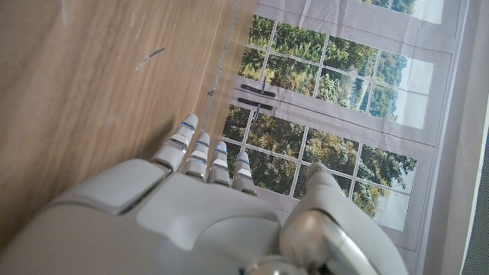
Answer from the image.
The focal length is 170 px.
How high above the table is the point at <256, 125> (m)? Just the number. 0.108
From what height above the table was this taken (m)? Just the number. 0.083
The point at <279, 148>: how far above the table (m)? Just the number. 0.203
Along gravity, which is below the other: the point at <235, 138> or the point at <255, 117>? point at <235, 138>
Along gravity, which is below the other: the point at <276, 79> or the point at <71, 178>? point at <71, 178>
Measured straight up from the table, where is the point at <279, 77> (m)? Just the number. 0.146
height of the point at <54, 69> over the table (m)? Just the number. 0.000
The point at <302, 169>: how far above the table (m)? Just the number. 0.295
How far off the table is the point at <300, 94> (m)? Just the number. 0.232
